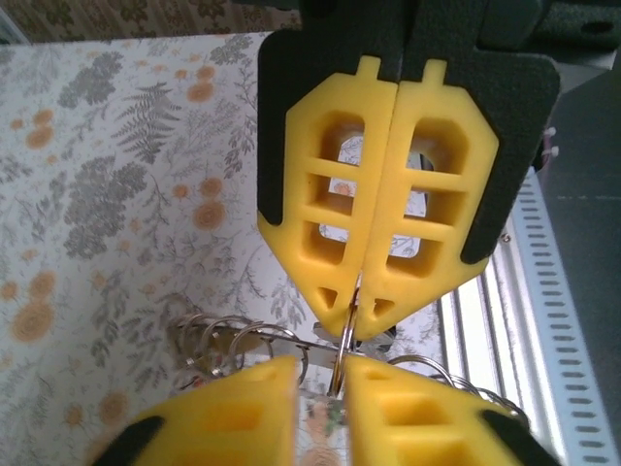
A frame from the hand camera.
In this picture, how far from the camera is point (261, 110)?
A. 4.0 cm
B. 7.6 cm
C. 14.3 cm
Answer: B
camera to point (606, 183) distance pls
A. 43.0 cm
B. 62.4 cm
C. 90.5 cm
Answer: A
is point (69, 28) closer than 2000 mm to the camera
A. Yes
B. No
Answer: A
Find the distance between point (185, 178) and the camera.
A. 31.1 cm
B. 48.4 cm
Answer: B
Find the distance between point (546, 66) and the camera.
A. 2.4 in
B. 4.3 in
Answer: A
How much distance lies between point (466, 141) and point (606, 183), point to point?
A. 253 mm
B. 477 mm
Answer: B
